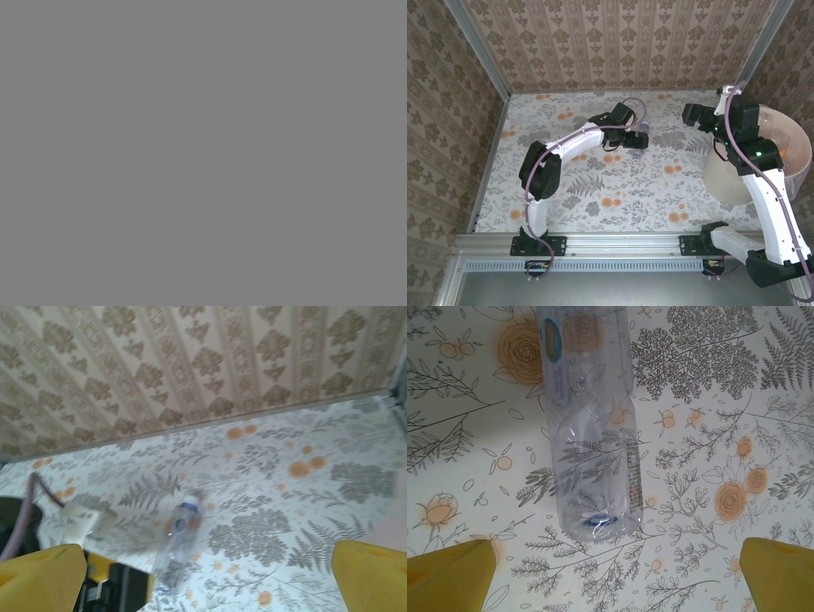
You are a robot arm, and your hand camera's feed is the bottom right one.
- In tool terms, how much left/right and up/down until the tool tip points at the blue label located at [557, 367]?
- 4.1cm left and 5.4cm up to line up with the blue label located at [557, 367].
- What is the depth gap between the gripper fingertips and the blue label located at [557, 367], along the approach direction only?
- Around 11.6cm to go.
